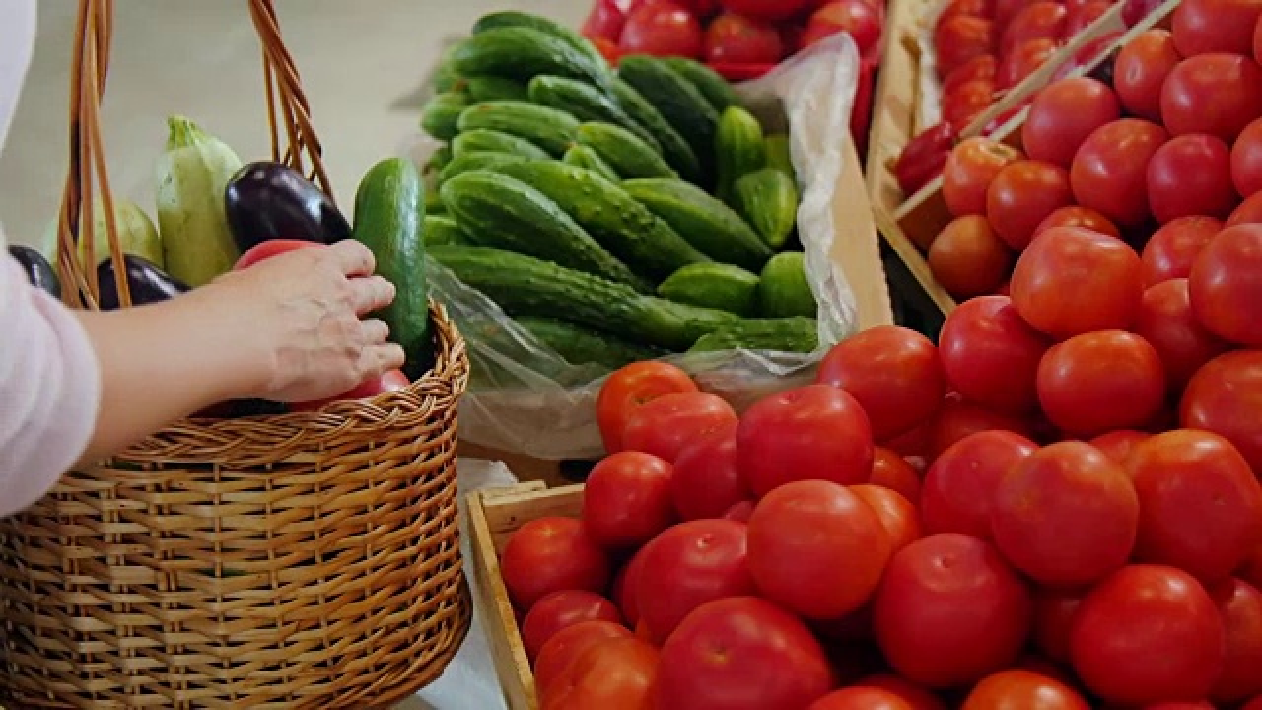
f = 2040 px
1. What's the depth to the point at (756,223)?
Approx. 1.7 m
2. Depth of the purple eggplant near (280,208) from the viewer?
Approx. 1.2 m
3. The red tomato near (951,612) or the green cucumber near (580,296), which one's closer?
The red tomato
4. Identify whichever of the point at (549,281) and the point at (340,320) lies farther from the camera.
The point at (549,281)
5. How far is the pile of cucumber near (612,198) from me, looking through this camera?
Approx. 1.6 m
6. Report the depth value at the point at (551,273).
Approx. 1.5 m
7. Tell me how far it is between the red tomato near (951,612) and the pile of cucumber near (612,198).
Approx. 0.7 m
